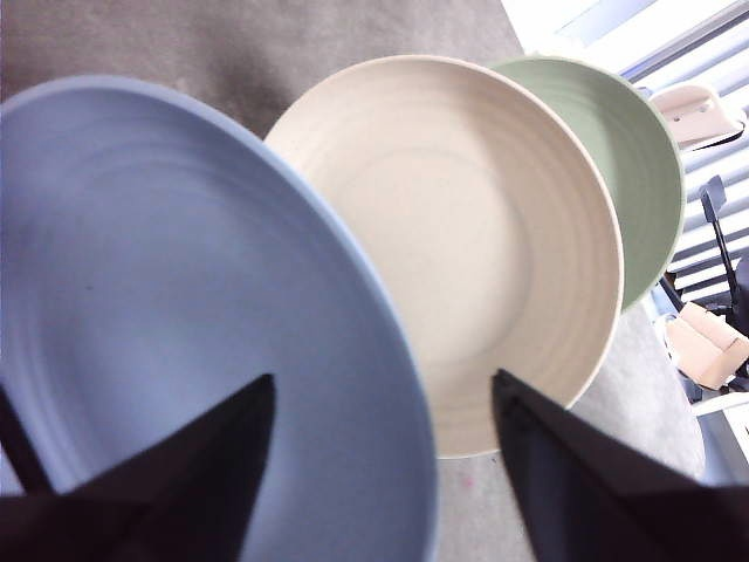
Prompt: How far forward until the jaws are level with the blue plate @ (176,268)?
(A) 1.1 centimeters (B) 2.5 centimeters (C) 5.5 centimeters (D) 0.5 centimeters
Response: (C)

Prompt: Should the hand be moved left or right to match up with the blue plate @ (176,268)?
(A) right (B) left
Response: (B)

